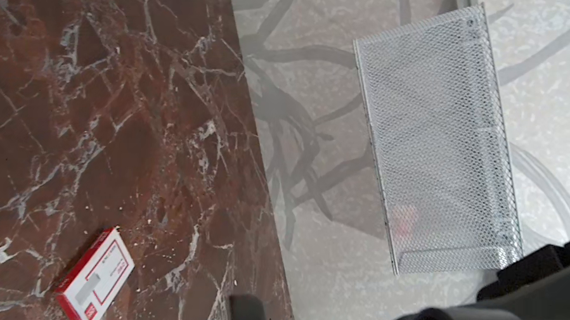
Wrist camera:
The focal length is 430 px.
**I'm curious how long the box at pixel (87, 291) is.
(A) 7.1cm
(B) 4.5cm**
(A)

**Along the viewing direction, how far away is the box at pixel (87, 291)?
(A) 31.7cm
(B) 53.9cm**
(A)

